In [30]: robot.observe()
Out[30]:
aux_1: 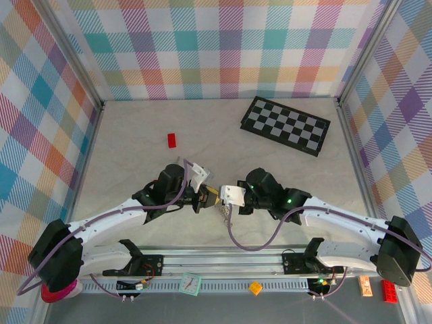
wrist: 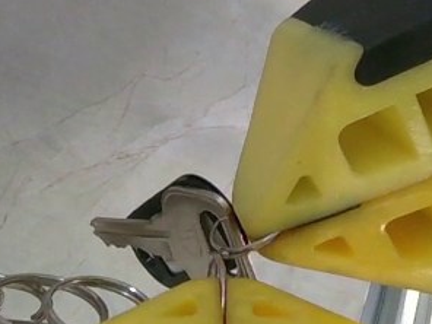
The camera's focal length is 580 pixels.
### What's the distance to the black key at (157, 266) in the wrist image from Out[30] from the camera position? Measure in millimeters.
133 mm

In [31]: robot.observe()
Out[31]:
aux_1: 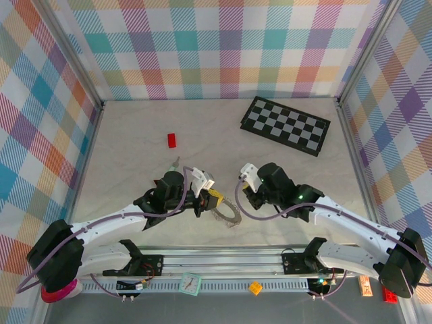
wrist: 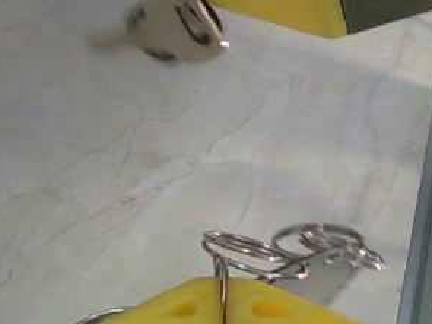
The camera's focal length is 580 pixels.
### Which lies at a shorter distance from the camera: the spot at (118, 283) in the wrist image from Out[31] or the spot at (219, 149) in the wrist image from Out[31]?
the spot at (118, 283) in the wrist image from Out[31]

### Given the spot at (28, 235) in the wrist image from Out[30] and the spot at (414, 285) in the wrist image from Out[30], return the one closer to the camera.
the spot at (414, 285) in the wrist image from Out[30]

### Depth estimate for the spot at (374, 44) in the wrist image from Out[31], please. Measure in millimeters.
412 mm

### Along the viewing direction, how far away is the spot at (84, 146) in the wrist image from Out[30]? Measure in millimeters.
261 mm

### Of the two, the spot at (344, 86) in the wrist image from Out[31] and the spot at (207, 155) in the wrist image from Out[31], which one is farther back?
the spot at (344, 86) in the wrist image from Out[31]

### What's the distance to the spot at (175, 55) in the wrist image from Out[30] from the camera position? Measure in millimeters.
308 mm

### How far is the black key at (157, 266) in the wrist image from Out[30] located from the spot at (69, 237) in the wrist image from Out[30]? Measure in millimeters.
118 mm

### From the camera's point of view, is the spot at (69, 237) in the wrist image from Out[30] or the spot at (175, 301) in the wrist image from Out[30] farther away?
the spot at (69, 237) in the wrist image from Out[30]

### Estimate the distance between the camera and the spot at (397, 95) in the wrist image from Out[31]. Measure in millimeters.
390 mm

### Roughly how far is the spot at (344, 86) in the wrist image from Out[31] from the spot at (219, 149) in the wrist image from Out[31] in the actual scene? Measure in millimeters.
115 mm

